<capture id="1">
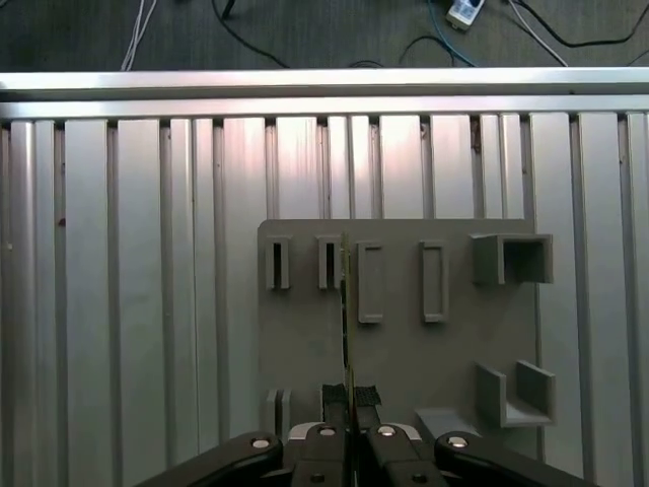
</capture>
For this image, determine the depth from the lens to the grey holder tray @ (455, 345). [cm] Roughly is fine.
30
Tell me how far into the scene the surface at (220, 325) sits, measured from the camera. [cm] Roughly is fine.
30
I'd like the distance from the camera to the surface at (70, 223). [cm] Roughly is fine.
30
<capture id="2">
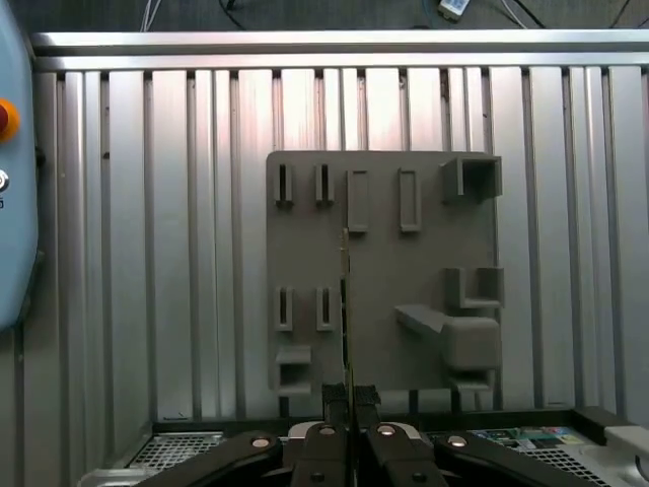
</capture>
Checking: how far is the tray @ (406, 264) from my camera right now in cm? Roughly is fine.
37
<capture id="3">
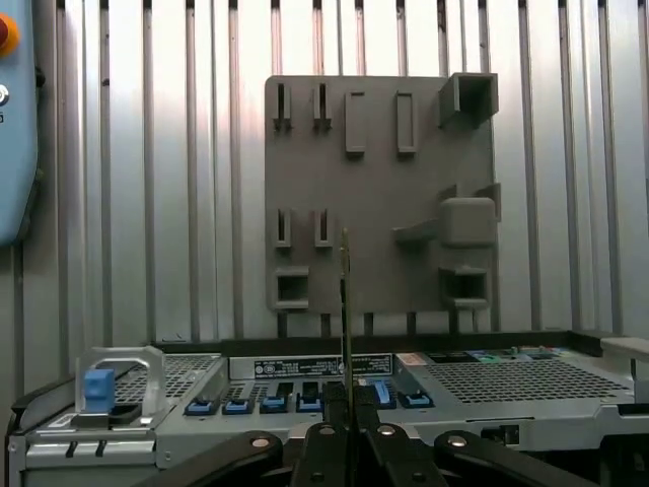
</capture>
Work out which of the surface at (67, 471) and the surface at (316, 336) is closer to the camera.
surface at (67, 471)
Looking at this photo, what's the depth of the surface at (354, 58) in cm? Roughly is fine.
38
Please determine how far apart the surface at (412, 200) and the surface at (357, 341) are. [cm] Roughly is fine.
14
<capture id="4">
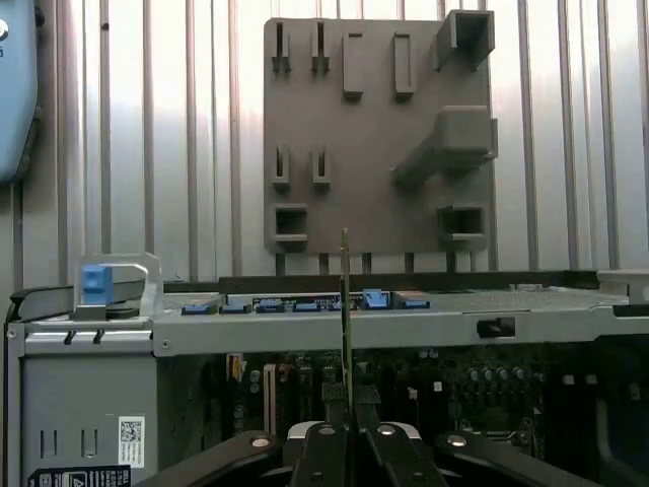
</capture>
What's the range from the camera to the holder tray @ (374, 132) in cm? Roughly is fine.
37
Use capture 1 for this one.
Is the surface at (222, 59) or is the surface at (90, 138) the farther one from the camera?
surface at (222, 59)
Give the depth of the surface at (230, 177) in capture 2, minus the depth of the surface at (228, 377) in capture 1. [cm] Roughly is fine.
7
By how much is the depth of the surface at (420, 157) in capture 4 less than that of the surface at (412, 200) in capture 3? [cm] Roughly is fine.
9
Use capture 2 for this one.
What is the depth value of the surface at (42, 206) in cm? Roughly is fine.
36
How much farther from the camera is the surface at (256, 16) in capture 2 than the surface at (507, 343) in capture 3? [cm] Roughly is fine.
86
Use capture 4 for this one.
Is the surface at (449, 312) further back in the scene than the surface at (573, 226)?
no
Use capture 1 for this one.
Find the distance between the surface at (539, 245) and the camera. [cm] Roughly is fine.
27
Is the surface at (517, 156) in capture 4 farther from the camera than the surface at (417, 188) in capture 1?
yes
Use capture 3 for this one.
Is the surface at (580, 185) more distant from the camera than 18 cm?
yes
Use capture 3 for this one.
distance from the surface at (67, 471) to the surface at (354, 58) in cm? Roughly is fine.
38
